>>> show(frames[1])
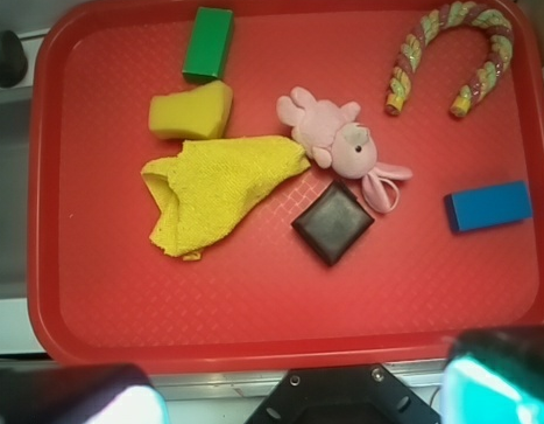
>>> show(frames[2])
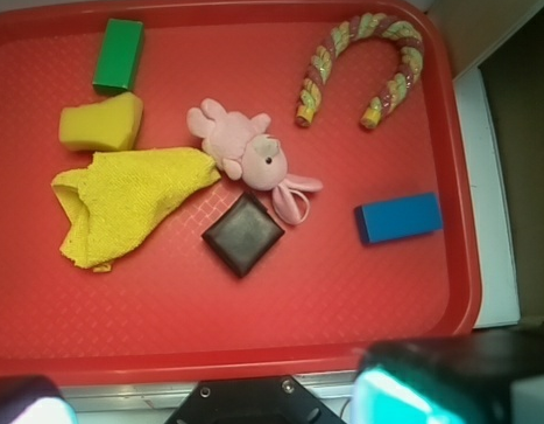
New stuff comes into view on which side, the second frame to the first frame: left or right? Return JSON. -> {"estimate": "left"}
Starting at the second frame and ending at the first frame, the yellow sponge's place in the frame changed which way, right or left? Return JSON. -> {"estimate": "right"}
